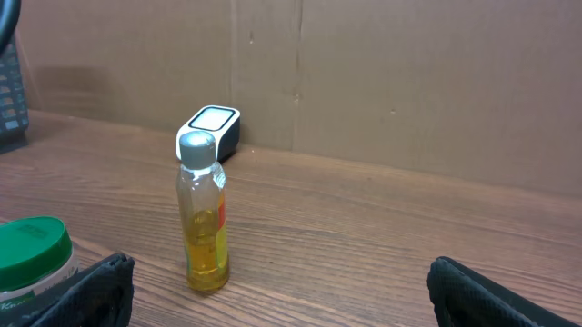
Hand placement for shoving the silver cap at (197, 150) away from the gripper: right or left side of it, from the camera's view?
right

For someone opposite the camera, to bring the green-lidded jar closer to the silver cap at (197, 150), should I say move it to your left or right?
left

Sliding a ruler held flat across the picture from its bottom edge upward, which of the silver cap at (197, 150) or the green-lidded jar does the ruler reach first?
the green-lidded jar

On which side of the green-lidded jar, left or right as the camera sees it, should a brace go so it doesn't tip when the gripper pulls it sideways?
right

